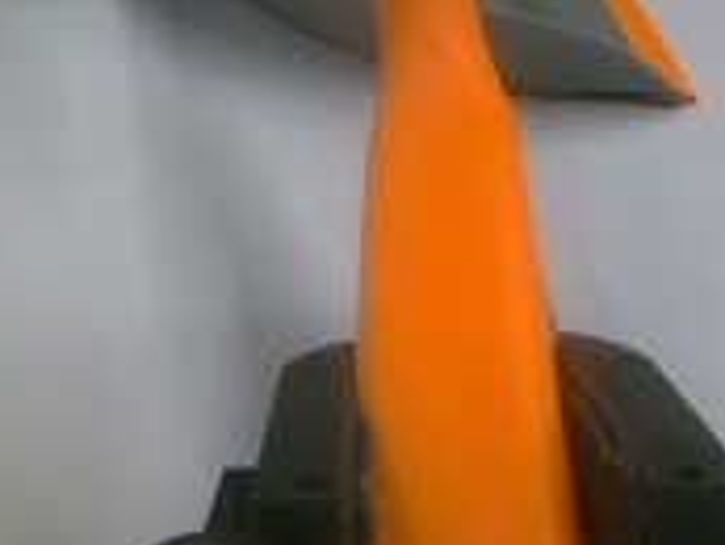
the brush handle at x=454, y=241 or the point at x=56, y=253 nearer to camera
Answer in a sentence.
In the comparison between the brush handle at x=454, y=241 and the point at x=56, y=253, the closer to the camera is the brush handle at x=454, y=241.

